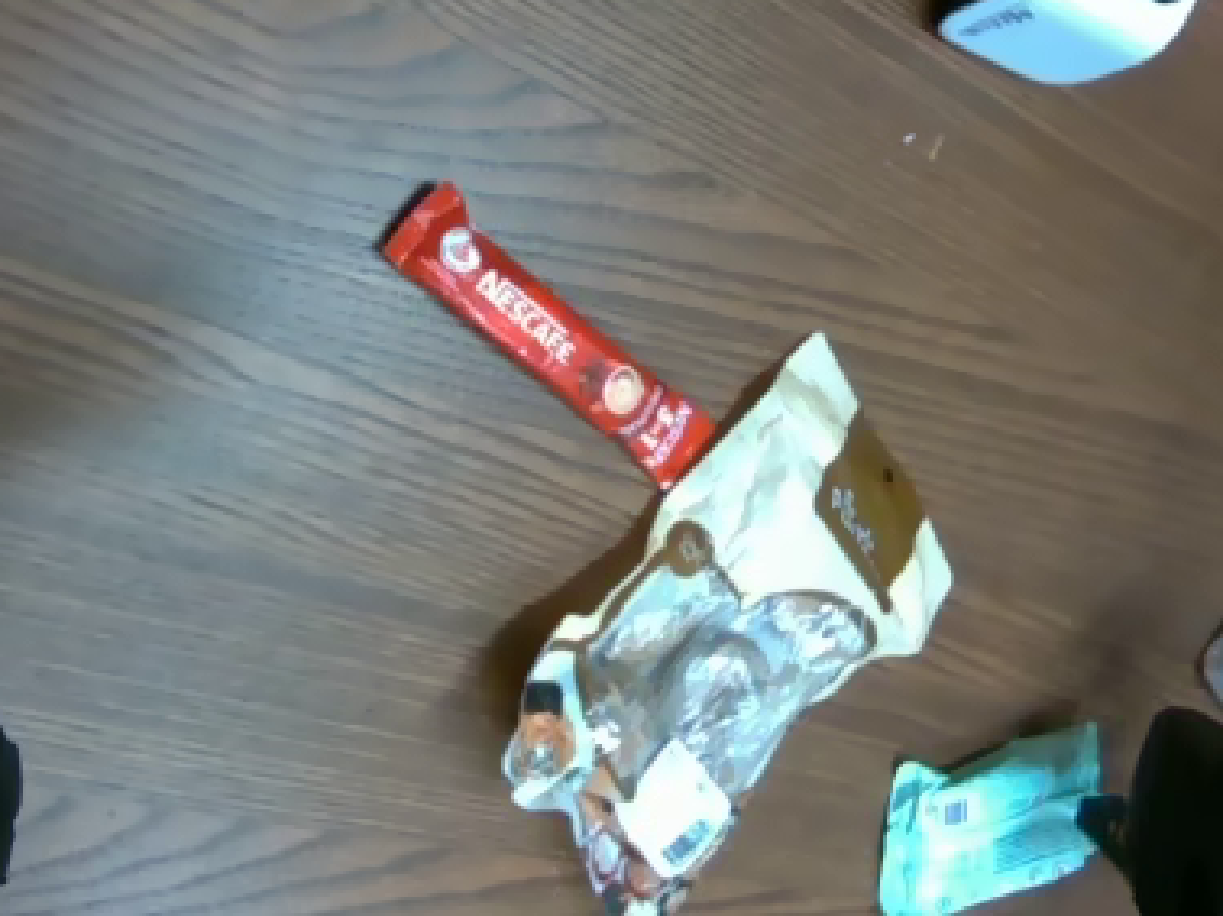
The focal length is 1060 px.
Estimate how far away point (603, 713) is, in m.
0.40
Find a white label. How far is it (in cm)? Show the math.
Position in the image: (677, 810)
Edges: (638, 848), (709, 777)
Apparent size = sqrt((709 - 638)^2 + (848 - 777)^2) = 100 px
True size ≈ 3.9 cm
Distance from the camera = focal length * true size / apparent size = 1060 * 3.9 / 100 = 41.3 cm
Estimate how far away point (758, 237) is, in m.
0.43
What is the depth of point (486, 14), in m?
0.37
